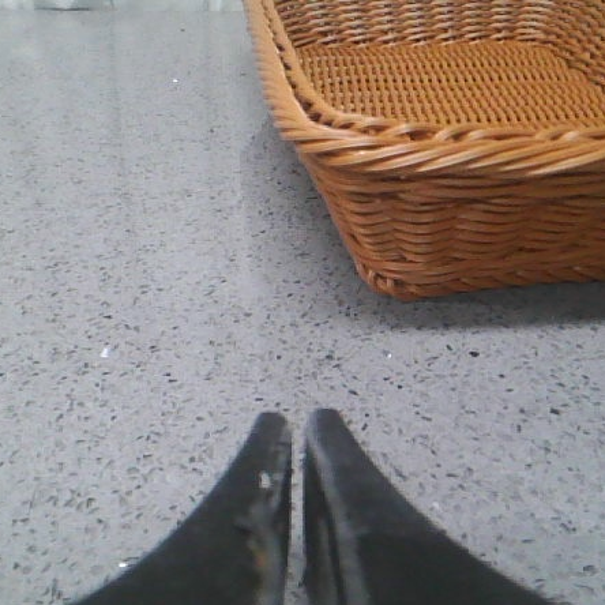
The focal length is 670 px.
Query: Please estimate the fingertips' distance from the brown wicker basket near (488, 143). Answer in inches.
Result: 4.0 inches
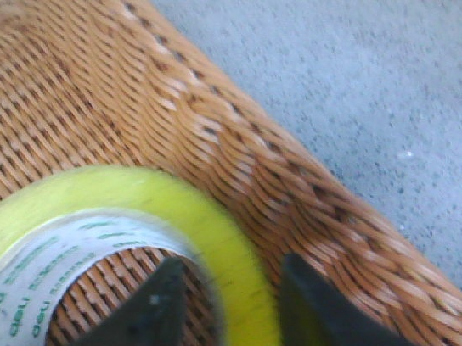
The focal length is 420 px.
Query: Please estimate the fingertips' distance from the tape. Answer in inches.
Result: 2.9 inches
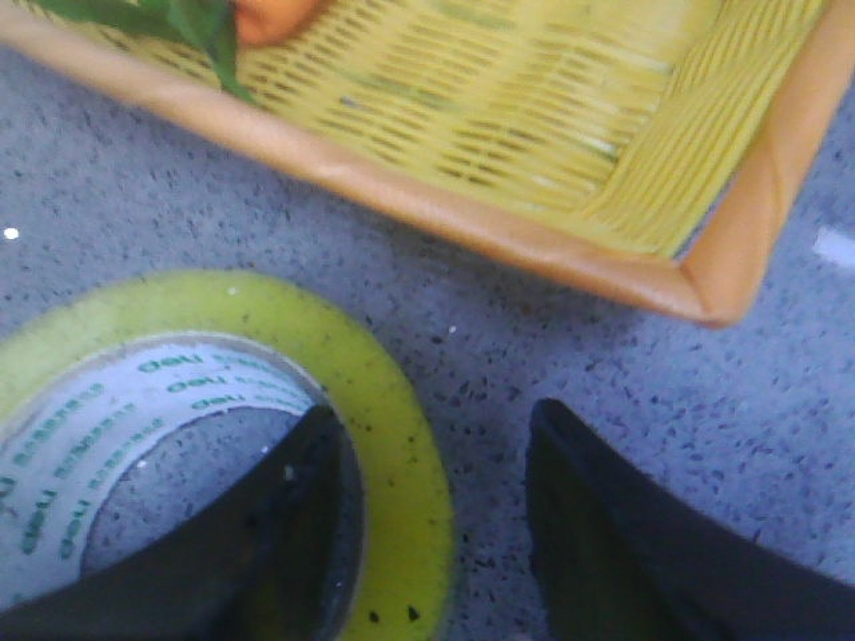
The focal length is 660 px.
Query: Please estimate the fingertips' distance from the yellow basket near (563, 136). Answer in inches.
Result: 5.1 inches
